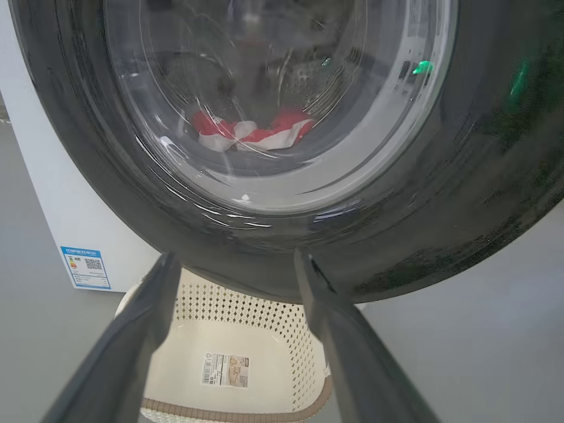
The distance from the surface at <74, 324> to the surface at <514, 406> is 76.0 cm.
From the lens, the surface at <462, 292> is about 72.8 cm away.
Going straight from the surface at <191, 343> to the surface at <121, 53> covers 43.8 cm.
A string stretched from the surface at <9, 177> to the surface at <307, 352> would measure 85.4 cm.
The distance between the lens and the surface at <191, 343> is 47.5 cm.
